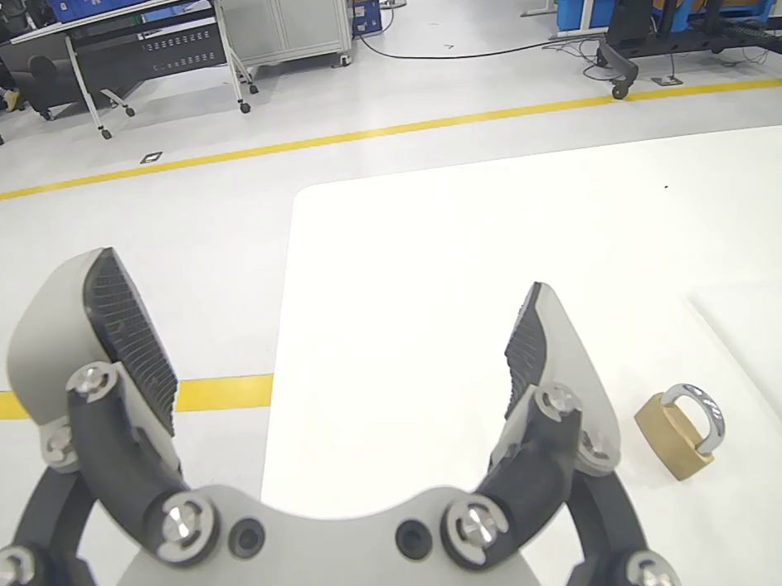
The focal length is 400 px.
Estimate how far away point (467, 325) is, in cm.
32.9
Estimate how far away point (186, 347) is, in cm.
129.3
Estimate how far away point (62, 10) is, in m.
2.182
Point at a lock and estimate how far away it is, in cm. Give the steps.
Position in the image: (677, 438)
Endpoints: (661, 393), (709, 462)
Apparent size = sqrt((709 - 661)^2 + (462 - 393)^2) = 84 px
Actual size ≈ 4.5 cm
Depth = focal length * actual size / apparent size = 400 * 4.5 / 84 = 21.4 cm
